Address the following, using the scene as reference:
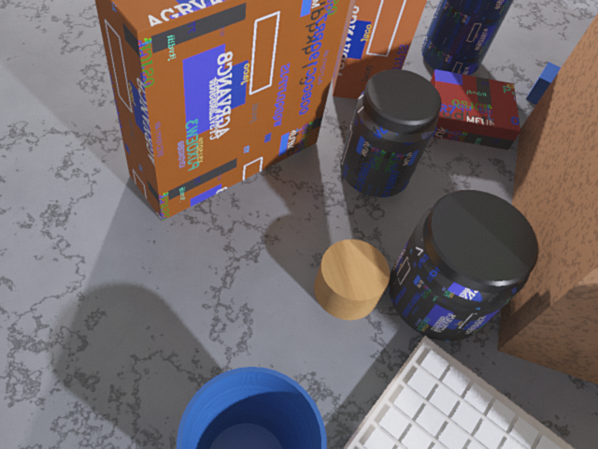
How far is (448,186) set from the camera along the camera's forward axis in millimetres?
545

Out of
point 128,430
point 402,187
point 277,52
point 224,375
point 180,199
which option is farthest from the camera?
point 402,187

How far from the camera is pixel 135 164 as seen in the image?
1.520 feet

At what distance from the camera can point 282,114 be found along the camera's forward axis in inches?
18.78

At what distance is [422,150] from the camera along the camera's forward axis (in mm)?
481

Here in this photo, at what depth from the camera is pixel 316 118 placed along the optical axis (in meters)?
0.518

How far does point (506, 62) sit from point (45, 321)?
56.7 cm

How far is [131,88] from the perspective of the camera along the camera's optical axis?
0.376 meters

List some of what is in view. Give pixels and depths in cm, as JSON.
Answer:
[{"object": "jar", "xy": [462, 265], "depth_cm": 37.8}, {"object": "box", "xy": [476, 110], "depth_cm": 56.6}]

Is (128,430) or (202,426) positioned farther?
(128,430)

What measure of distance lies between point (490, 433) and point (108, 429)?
26.9cm

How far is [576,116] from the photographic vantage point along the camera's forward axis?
0.452 m

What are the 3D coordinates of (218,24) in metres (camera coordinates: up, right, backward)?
(0.127, -0.052, -0.353)

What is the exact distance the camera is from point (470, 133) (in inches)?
22.38

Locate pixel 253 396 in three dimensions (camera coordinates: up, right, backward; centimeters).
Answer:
(-11.2, -3.0, -36.4)

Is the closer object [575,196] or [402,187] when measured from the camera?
[575,196]

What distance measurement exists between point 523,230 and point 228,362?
236 mm

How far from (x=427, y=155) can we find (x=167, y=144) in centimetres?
27.5
